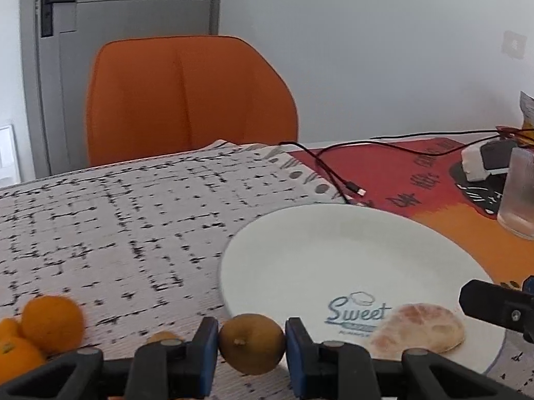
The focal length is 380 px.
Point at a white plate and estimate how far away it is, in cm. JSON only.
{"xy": [319, 262], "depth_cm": 30.8}
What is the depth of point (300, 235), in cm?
31.4
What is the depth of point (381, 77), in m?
0.929
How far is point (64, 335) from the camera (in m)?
0.207
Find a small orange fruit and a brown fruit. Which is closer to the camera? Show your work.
Small orange fruit: pixel (50, 320), depth ≈ 20.4 cm
Brown fruit: pixel (250, 341), depth ≈ 13.0 cm
Depths: 13.0 < 20.4
Closer to the camera: brown fruit
